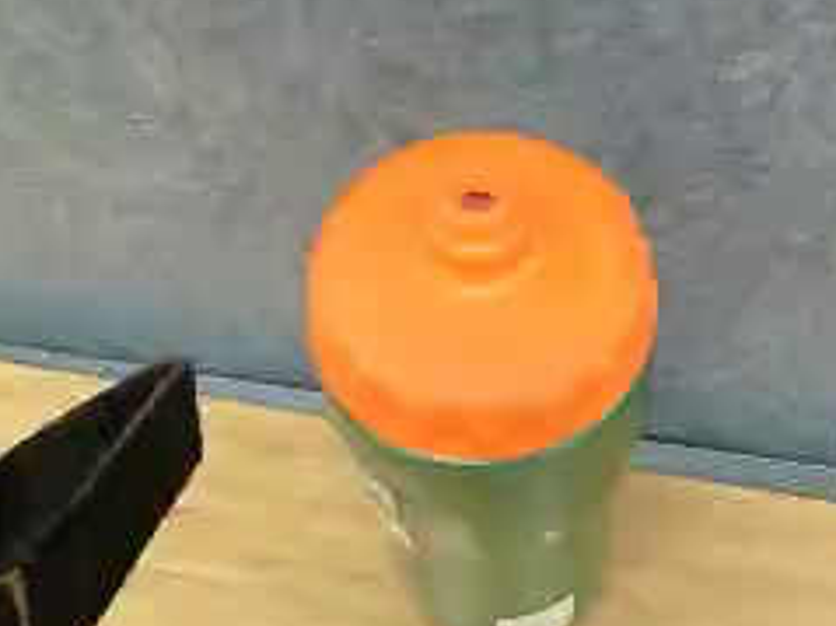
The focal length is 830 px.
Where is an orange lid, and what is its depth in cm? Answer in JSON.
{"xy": [477, 299], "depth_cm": 15.2}
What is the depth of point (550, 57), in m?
0.218
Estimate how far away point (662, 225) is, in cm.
26.5
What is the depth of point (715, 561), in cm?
32.1
